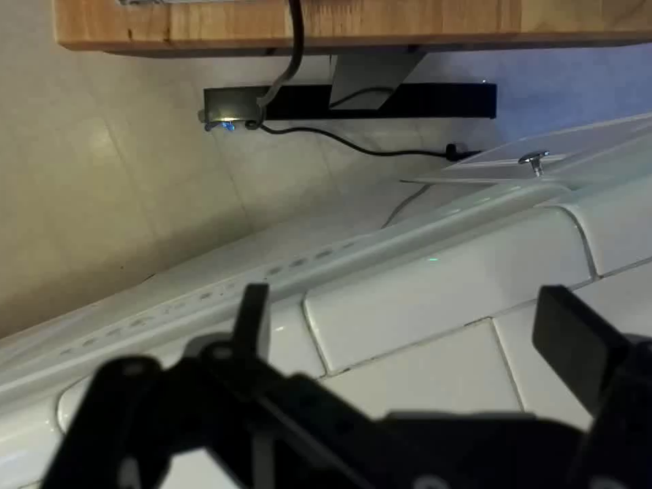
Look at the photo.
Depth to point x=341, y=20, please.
~43.2 cm
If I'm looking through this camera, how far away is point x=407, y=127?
~117.7 cm
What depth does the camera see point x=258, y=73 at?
~116.1 cm
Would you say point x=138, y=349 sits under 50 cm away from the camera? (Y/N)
Y
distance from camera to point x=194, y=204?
~120.1 cm
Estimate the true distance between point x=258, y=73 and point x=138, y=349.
~98.0 cm
